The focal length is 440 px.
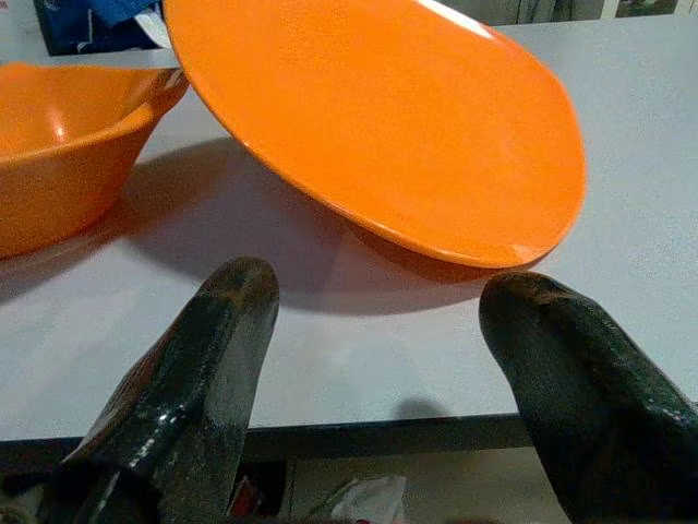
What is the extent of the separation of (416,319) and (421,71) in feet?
0.471

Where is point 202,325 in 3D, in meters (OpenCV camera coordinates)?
(-0.022, 0.010, 0.068)

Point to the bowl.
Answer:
(65, 143)

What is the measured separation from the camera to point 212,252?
17.9 centimetres

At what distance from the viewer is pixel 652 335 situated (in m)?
0.130

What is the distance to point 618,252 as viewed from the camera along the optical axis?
6.40 inches

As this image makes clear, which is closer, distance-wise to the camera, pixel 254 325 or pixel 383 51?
pixel 254 325

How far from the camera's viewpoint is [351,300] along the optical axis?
15.1 centimetres

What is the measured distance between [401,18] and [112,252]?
18.9cm

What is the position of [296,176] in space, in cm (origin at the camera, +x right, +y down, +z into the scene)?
(-1.7, -2.7, 14.7)

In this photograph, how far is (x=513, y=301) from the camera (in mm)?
88

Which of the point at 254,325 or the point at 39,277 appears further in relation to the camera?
the point at 39,277

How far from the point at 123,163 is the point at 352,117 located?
0.099 meters

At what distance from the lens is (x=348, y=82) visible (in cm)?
19.9

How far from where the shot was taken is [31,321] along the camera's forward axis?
15.3 centimetres

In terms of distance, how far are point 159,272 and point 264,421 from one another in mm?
83

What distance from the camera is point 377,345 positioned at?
13.4 centimetres

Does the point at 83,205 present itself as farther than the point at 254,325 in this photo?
Yes

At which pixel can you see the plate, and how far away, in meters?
[382,119], 0.195 meters
